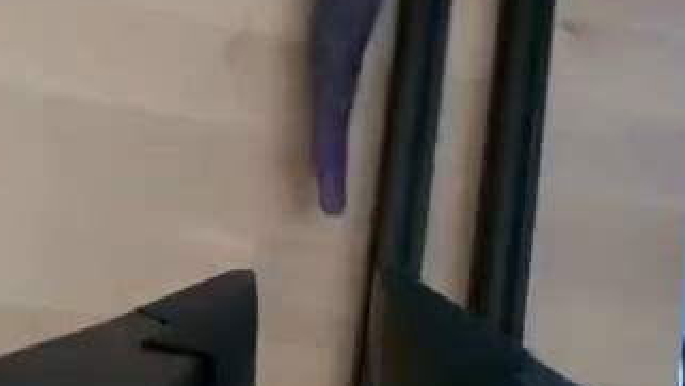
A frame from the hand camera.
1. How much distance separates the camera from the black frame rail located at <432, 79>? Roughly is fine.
33 centimetres
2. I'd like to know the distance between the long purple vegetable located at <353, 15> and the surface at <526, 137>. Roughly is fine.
11 centimetres
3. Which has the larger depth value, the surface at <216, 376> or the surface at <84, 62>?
The surface at <84, 62>
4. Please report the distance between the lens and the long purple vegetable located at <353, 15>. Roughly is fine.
31 centimetres
